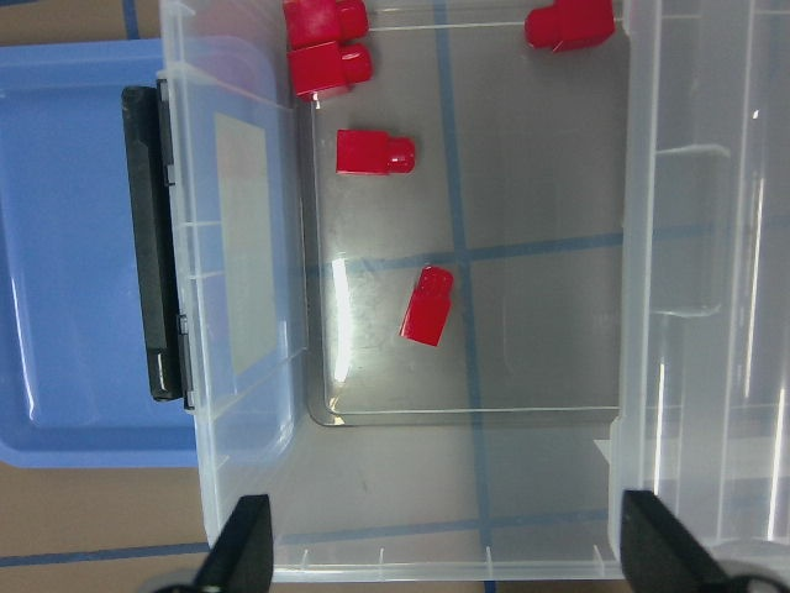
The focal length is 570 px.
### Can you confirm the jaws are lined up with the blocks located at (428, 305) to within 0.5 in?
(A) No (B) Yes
(A)

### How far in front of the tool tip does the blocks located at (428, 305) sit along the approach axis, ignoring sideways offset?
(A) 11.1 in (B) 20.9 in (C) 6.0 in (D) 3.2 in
(A)

